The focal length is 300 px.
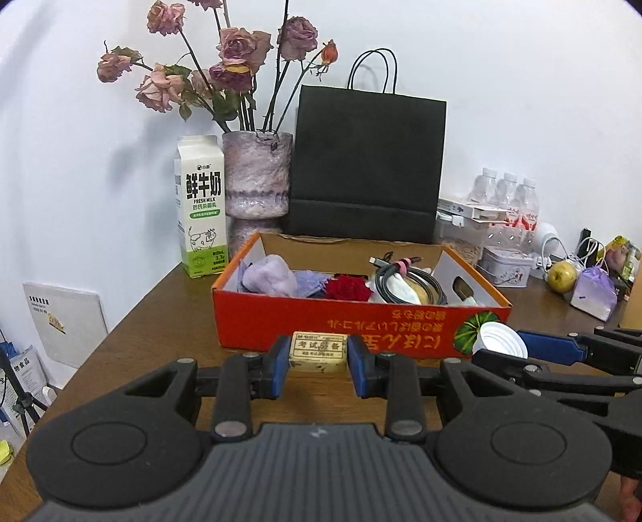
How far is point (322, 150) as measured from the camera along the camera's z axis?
0.463 metres

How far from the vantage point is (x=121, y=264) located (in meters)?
0.642

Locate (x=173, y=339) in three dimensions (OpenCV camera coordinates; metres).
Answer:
(-0.169, 0.083, 0.312)

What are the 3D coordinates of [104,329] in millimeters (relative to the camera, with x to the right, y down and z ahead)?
(-638, 183, 707)

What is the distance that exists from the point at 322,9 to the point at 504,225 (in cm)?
60.1

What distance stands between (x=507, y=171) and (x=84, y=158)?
3.344ft

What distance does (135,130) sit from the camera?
20.78 inches

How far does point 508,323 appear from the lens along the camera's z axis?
15.20 inches

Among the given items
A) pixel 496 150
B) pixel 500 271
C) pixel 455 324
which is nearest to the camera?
pixel 455 324

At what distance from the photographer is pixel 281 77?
38.5 centimetres

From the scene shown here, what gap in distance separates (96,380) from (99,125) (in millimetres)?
619

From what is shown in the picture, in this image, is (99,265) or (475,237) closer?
(475,237)

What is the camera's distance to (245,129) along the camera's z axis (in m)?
0.437

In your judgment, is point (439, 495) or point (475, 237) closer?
point (439, 495)

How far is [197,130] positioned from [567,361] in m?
0.673

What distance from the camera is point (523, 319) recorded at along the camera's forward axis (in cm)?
39.6

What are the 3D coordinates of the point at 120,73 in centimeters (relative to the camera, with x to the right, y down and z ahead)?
(-33.6, -32.8, 33.9)

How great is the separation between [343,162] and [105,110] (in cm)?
58.4

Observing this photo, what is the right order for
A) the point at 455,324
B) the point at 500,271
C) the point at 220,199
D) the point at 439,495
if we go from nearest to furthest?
the point at 439,495, the point at 455,324, the point at 220,199, the point at 500,271

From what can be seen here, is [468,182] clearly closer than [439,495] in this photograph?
No

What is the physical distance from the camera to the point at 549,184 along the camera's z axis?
56.9 cm

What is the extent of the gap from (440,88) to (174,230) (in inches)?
25.75

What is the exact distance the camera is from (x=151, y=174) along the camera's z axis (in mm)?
566
